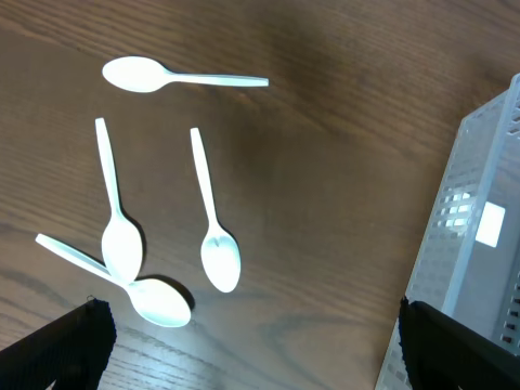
end effector approach offset of the white spoon handle at (102, 133) (cm): 27.8
distance from fingertips to the slim white plastic spoon at (159, 303) (cm): 26.8
the white spoon handle at (102, 133) left/right from fingers (cm): 15.5 to the left
